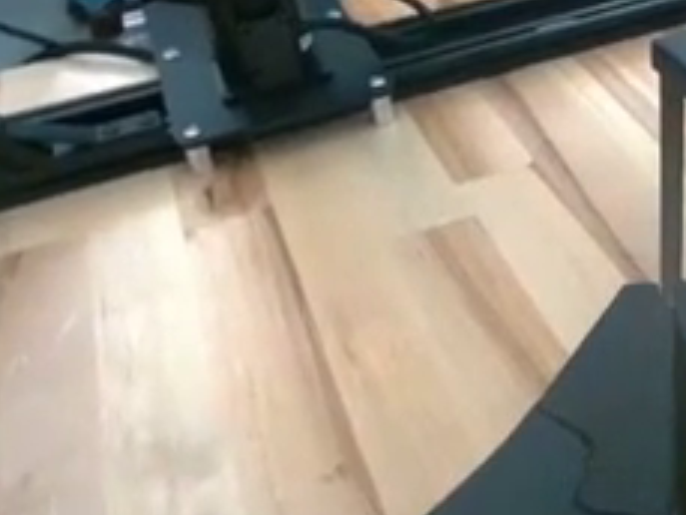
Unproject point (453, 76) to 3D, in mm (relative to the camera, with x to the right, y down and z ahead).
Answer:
(68, -112, 602)

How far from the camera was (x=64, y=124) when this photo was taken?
0.60m

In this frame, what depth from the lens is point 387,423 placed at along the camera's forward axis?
1.317 feet

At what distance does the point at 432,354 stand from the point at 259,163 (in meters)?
0.19

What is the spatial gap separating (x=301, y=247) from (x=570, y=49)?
0.765 feet

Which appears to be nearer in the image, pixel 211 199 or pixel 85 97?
pixel 211 199

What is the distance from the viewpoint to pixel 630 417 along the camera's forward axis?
0.07 metres

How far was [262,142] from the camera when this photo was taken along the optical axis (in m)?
0.59

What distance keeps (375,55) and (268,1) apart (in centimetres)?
7.9

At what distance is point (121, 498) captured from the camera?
15.86 inches

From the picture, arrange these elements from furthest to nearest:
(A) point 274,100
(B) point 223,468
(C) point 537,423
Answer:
(A) point 274,100
(B) point 223,468
(C) point 537,423

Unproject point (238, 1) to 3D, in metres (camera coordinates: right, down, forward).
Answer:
(-0.055, -0.139, 0.546)

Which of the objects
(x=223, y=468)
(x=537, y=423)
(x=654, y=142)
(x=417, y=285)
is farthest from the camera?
(x=654, y=142)

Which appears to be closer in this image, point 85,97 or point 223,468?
point 223,468

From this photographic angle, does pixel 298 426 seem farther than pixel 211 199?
No

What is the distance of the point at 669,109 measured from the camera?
341 millimetres

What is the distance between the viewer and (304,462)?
39.6cm

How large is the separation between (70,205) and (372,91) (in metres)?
0.17

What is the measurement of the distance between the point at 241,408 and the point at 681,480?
35.1 centimetres

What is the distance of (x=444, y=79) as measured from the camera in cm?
60.1

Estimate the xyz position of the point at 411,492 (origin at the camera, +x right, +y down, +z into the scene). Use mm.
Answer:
(27, 86, 373)

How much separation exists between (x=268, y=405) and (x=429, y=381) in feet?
0.22

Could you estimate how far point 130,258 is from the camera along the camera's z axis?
52.2cm
